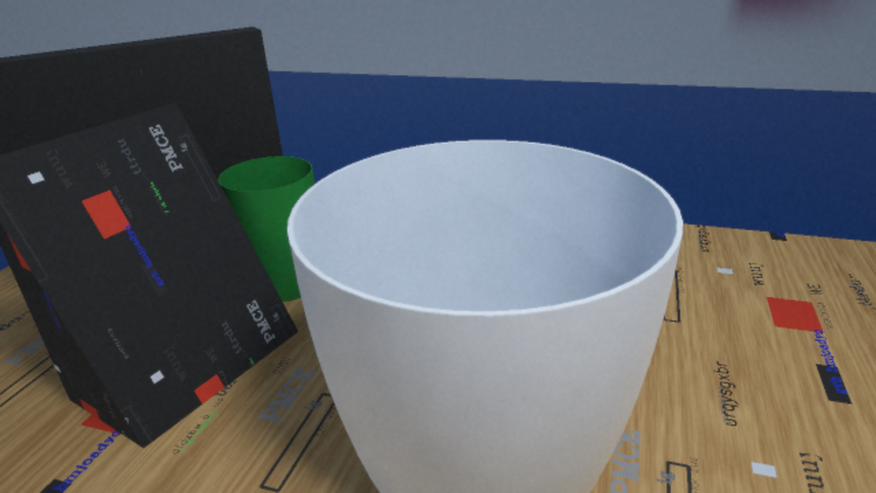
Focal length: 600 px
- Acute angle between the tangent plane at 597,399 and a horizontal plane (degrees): 85°
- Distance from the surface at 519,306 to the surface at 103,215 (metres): 0.269 m
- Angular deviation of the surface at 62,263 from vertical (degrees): 26°
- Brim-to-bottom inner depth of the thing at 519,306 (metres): 0.147 m
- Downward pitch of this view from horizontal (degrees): 29°
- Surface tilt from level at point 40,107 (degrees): 90°
